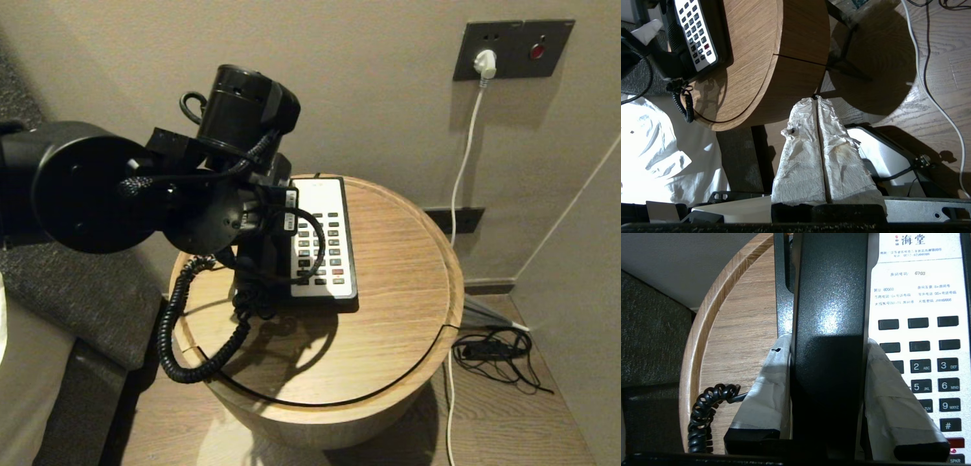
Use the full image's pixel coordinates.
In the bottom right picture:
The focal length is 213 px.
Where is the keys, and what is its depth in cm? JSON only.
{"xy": [948, 364], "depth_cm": 15.4}
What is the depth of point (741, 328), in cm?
21.4
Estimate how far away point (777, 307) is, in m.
0.159
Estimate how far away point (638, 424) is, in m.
0.498
